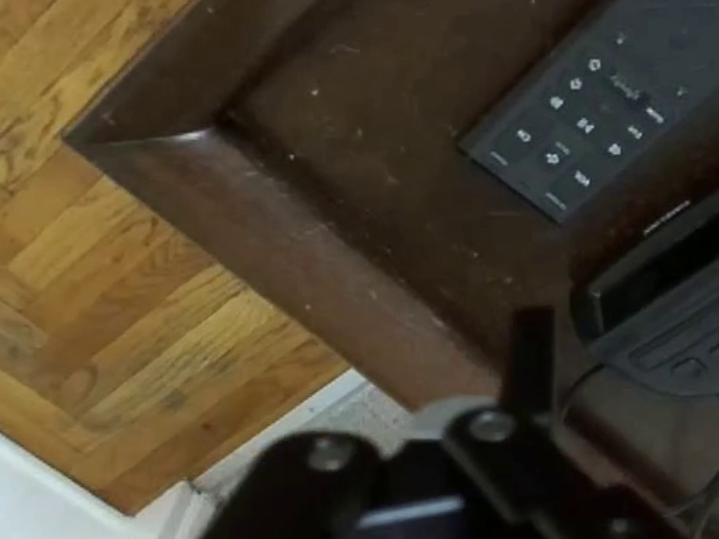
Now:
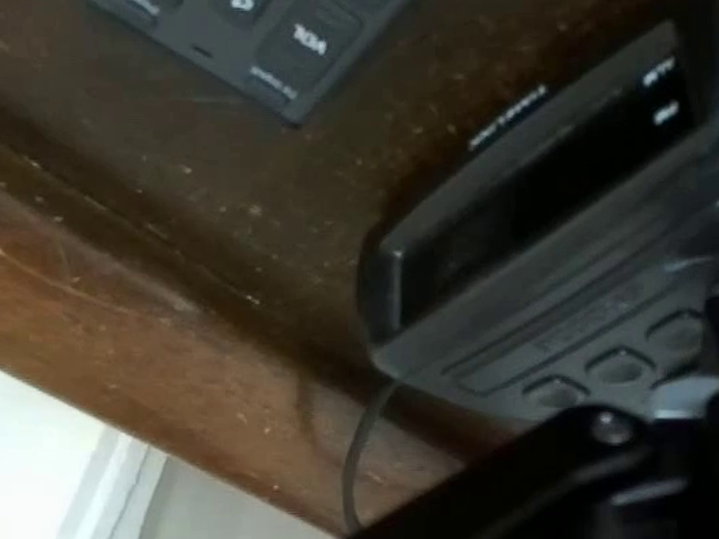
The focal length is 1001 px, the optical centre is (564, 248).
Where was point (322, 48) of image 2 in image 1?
[587, 183]
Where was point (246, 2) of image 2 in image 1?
[555, 159]
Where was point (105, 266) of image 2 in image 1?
[420, 311]
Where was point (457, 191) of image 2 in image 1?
[643, 260]
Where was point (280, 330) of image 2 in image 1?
[504, 359]
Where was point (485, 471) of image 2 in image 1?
on the gripper
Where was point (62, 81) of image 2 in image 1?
[421, 202]
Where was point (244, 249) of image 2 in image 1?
[494, 304]
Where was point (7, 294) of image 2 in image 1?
[373, 322]
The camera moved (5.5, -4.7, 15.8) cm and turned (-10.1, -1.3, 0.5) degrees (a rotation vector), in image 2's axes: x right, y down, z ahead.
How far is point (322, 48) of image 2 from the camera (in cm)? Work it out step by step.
Same point in image 1: (587, 183)
Lens distortion: small
Corrected for the turn = (587, 183) rotated by (10.1, 1.3, -0.5) degrees = (609, 1)
Shift in x = 609 - 322 = 287 px
Pixels from centre = 609 - 564 = 45 px
Depth = (focal length * move right - pixels from centre * move ahead) / shift = (1001 * 5.5 - 45 * 15.8) / 287 = (5505.5 - 711) / 287 = 4794.5 / 287 = 16.7 cm
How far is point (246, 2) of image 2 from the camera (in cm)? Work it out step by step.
Same point in image 1: (555, 159)
Lens distortion: small
Corrected for the turn = (555, 159) rotated by (10.1, 1.3, -0.5) degrees = (576, -24)
Shift in x = 576 - 246 = 330 px
Pixels from centre = 576 - 564 = 12 px
Depth = (focal length * move right - pixels from centre * move ahead) / shift = (1001 * 5.5 - 12 * 15.8) / 330 = (5505.5 - 189.6) / 330 = 5315.9 / 330 = 16.1 cm
